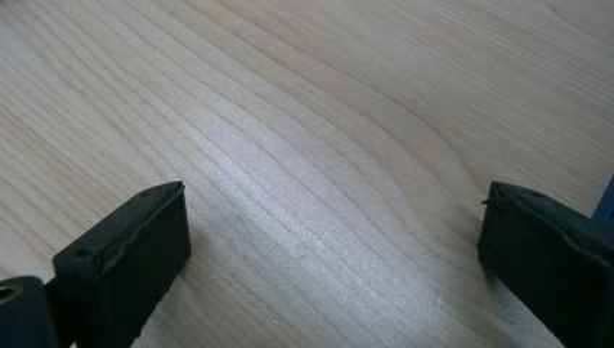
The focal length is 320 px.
Prompt: Estimate the camera's range to the spot at <356, 286>.
Response: Approx. 9.3 centimeters.

Prompt: How far from the camera would you say the spot at <39, 157> is?
Response: Approx. 11.3 centimeters.

Prompt: Which is nearer to the camera, would you say: the spot at <271, 274> or the spot at <597, 63>?
Response: The spot at <271, 274>.

Prompt: Does the spot at <429, 164> lie farther from the camera than the spot at <574, 32>? True or false?
Response: False.

Prompt: How far away does the spot at <157, 65> sit from the point where this was shot?
Response: Approx. 13.4 centimeters.

